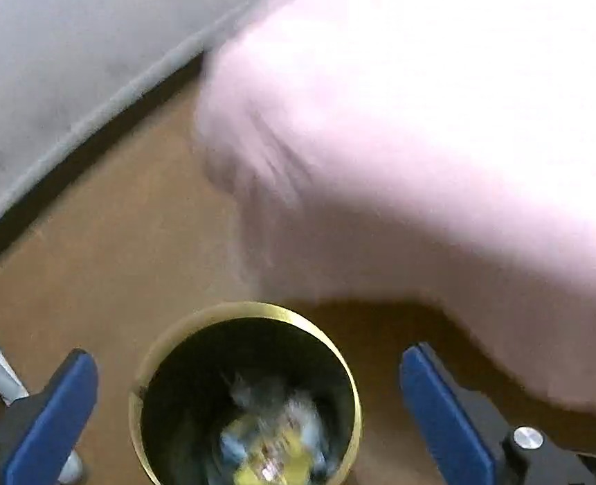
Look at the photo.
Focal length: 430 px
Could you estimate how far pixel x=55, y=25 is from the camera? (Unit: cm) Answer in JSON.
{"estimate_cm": 70.2}
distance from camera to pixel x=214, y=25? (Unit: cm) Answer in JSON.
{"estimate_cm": 109.3}
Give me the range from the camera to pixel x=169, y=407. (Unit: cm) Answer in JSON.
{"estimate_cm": 49.3}
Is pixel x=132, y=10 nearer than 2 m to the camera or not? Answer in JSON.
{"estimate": true}
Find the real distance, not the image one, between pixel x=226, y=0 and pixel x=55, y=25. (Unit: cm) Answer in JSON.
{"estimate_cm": 53.8}
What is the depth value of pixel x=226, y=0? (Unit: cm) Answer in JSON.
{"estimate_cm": 107.5}
